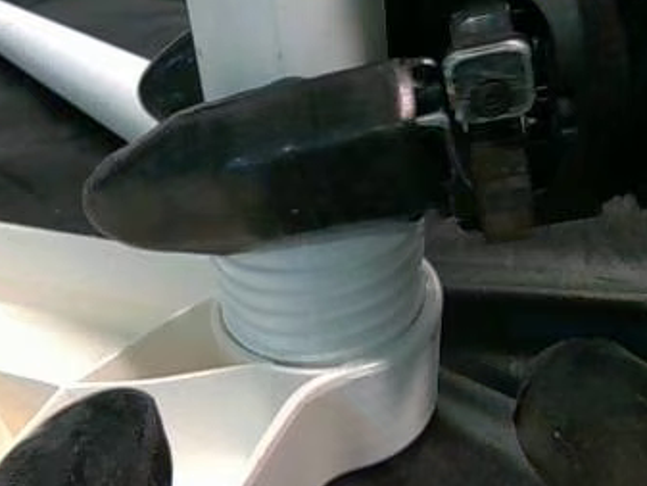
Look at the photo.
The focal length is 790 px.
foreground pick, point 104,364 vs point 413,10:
Point 413,10
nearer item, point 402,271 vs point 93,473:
Point 93,473
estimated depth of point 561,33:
130 mm
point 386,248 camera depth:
162 mm
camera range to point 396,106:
127 mm
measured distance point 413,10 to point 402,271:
54 mm
